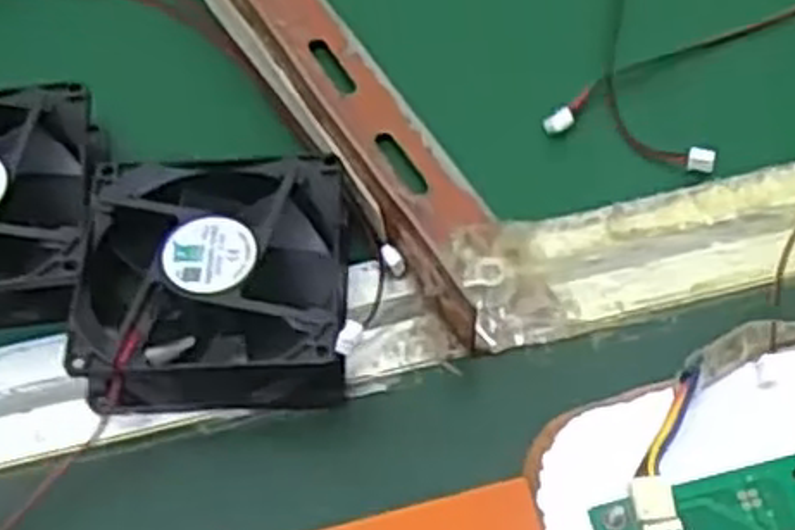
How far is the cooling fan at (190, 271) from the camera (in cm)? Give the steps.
Opposite edges: (73, 289), (347, 289)
True size ≈ 8.6 cm
Apparent size = 347 − 73 = 274 px
Focal length ≈ 1100 px
Distance = focal length × true size ÷ apparent size = 1100 × 8.6 ÷ 274 = 34.5 cm
